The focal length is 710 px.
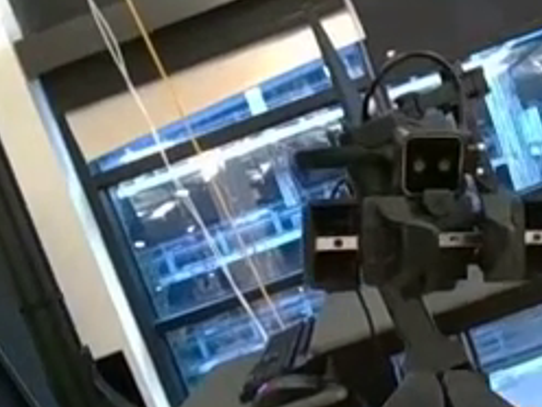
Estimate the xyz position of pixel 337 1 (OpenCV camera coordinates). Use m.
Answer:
(0.340, -0.981, 3.551)

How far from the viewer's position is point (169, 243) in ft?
12.367

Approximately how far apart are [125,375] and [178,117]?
4.328ft

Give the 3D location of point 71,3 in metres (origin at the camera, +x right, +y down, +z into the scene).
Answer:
(-0.957, -0.968, 3.753)

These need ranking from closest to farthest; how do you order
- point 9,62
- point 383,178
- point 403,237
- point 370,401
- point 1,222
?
point 403,237 < point 383,178 < point 1,222 < point 370,401 < point 9,62

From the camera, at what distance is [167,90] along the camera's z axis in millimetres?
3724

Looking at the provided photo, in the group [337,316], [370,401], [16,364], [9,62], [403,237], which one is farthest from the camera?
[9,62]

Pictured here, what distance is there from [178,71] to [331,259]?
3.307m

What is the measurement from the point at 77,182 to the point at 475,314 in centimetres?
297.6

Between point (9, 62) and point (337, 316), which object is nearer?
point (337, 316)

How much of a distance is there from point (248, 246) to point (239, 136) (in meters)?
0.554

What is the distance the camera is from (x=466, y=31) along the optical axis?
3.455 metres

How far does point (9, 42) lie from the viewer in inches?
144.68

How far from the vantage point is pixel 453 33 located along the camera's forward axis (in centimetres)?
346.7

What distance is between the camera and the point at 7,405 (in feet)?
9.652

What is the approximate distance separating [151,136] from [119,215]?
443 mm

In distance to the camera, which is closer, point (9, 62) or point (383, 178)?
point (383, 178)

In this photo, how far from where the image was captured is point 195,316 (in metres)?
3.751

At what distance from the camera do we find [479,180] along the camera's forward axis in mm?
540

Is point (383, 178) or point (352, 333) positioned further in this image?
point (352, 333)

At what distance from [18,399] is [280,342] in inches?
77.11

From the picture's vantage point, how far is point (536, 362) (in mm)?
3413

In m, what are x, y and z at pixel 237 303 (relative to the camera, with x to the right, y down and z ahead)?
(-0.165, 0.521, 3.712)
